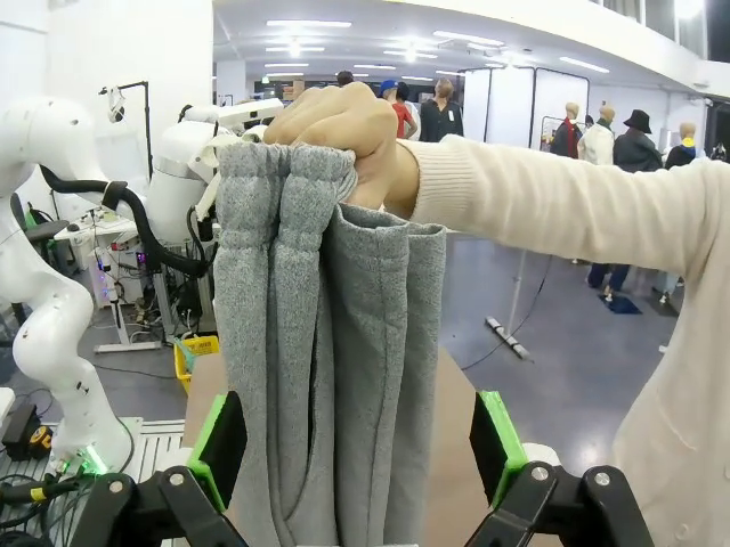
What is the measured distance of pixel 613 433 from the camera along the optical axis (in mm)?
1737

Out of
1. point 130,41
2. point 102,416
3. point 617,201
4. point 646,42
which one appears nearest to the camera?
point 617,201

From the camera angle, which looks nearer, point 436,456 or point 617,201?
point 617,201

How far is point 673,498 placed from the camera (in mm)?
387

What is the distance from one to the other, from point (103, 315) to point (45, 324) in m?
2.551

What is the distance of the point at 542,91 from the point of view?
485.3 cm

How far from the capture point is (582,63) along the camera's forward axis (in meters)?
4.504

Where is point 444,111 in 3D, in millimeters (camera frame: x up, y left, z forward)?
(1906, -872, 4176)

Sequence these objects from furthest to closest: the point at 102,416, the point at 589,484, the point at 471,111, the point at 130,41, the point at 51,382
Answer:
1. the point at 471,111
2. the point at 130,41
3. the point at 102,416
4. the point at 51,382
5. the point at 589,484

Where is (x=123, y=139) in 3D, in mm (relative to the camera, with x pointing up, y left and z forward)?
(886, 1447, 2099)

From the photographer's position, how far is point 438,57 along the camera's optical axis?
573.9cm

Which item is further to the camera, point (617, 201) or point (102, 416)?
point (102, 416)

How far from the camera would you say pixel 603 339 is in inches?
98.96

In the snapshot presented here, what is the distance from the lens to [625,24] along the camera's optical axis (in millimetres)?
3461

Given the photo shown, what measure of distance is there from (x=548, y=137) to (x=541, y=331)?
10.576 feet

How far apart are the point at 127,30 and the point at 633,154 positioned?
4.568 metres

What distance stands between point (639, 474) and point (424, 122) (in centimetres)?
431.7

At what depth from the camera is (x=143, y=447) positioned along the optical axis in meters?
0.800

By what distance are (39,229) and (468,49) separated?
580.0 centimetres

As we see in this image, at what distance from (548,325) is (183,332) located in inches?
94.96

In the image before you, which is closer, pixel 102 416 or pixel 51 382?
pixel 51 382

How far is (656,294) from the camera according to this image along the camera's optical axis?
309.4 cm

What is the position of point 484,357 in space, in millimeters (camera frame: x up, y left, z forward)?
(-422, -716, 2381)
